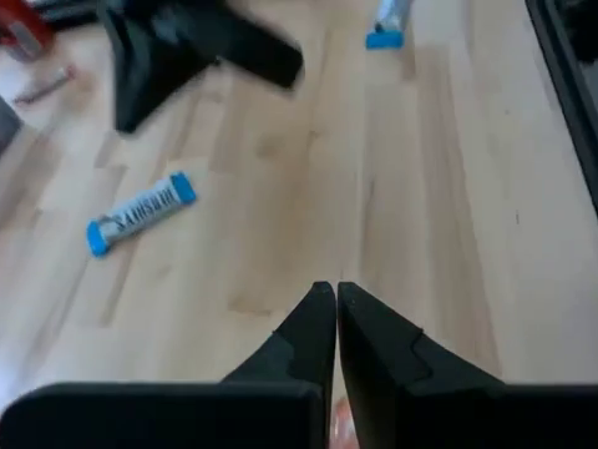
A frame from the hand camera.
<question>Looking at this photo, what's the depth of point x=16, y=296? Answer in cm.</question>
<answer>32.7</answer>
<question>What's the 3D distance point x=11, y=197 to point x=445, y=203? Answer in cm.</question>
<answer>40.9</answer>
<question>What is the depth value of point x=384, y=230? Answer in cm.</question>
<answer>27.1</answer>
<question>How far off is point x=11, y=197 from whoever took this picture? Answer in cm.</question>
<answer>40.2</answer>
